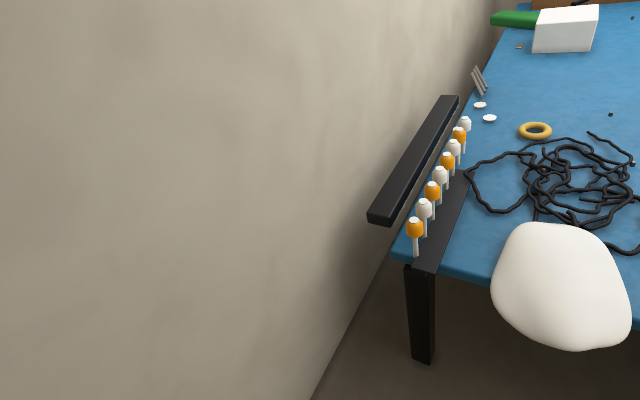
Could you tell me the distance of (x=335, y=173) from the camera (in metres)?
1.38

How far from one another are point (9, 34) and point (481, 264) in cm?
120.8

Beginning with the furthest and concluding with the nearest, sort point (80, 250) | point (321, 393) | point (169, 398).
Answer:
1. point (321, 393)
2. point (169, 398)
3. point (80, 250)

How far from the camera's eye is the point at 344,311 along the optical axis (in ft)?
5.67

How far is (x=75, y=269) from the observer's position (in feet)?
2.03

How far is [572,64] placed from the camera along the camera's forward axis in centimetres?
191.2

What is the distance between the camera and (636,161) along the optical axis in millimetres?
1252

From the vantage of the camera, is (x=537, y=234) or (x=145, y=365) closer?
(x=145, y=365)

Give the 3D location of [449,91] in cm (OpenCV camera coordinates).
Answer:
(104.4, -87.5, 270.9)

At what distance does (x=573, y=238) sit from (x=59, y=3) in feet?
4.30

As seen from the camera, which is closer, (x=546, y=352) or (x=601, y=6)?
(x=546, y=352)

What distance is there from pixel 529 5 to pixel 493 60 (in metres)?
1.18

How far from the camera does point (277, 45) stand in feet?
3.13

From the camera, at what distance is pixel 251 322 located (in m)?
1.09

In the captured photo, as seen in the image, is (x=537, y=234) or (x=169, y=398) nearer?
(x=169, y=398)

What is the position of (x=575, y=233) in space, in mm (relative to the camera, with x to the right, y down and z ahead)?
(762, 100, 1001)

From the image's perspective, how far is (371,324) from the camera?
1.78 meters

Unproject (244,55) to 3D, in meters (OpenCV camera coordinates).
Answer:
(-0.193, -0.370, 0.861)

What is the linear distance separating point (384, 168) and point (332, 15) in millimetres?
872

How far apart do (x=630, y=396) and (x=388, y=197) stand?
1235 mm

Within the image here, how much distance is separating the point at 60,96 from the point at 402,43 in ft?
5.15

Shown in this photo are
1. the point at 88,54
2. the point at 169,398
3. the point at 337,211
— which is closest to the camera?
the point at 88,54

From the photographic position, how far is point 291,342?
1332 mm
